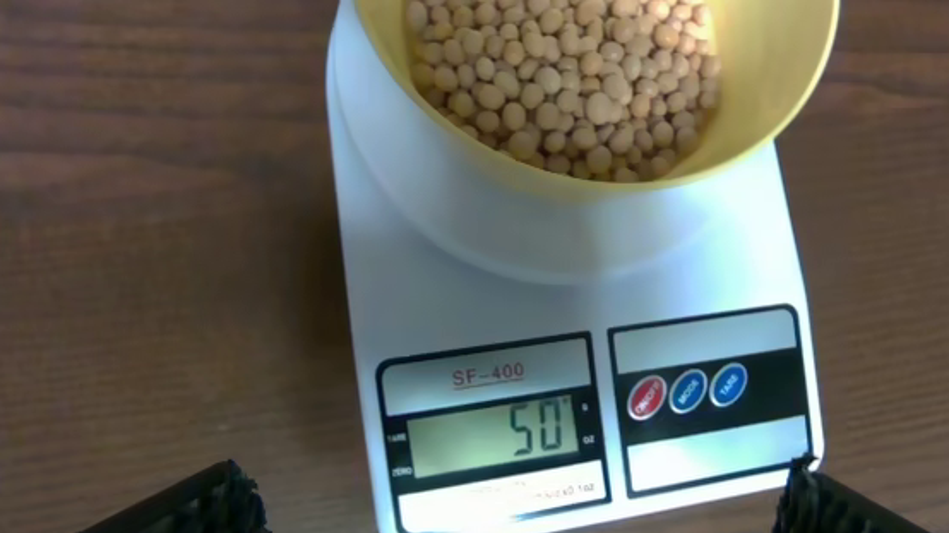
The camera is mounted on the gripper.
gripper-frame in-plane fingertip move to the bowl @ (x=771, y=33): right 3 inches, then up 3 inches
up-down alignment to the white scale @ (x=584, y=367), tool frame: down 1 inch
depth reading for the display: 7 inches
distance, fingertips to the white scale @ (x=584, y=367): 3 inches
